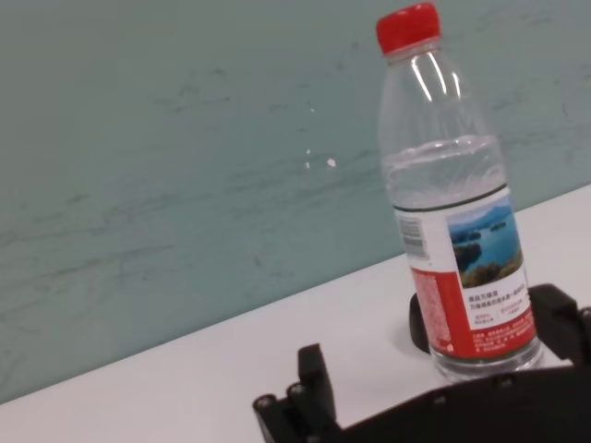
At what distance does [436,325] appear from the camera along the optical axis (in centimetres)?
31.7

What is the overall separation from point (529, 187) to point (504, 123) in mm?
85

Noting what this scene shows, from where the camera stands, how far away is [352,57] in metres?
0.572

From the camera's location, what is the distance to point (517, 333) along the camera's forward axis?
301 millimetres

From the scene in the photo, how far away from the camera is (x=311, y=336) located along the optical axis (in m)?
0.481

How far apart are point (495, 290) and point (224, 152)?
13.01 inches

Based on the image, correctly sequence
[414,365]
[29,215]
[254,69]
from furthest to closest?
1. [254,69]
2. [29,215]
3. [414,365]

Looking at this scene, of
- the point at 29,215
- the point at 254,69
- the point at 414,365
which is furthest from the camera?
the point at 254,69

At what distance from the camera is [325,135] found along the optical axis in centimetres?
57.8

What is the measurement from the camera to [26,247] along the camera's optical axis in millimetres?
510

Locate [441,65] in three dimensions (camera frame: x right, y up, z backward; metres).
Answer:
(0.072, 0.087, -0.289)

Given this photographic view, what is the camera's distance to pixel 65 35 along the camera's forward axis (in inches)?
19.34

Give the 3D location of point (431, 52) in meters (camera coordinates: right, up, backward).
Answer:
(0.067, 0.093, -0.288)

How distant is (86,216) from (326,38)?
0.957 feet

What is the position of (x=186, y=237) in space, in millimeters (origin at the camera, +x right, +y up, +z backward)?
(-114, -6, -552)

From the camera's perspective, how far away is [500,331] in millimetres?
298

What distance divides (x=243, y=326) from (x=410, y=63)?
0.334 m

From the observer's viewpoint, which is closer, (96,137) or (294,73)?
(96,137)

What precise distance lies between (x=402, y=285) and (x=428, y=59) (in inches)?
11.37

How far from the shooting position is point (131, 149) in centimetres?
52.3

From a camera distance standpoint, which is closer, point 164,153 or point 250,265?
point 164,153

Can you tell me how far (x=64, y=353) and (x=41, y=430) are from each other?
9.6cm

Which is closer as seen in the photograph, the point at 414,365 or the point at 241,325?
the point at 414,365
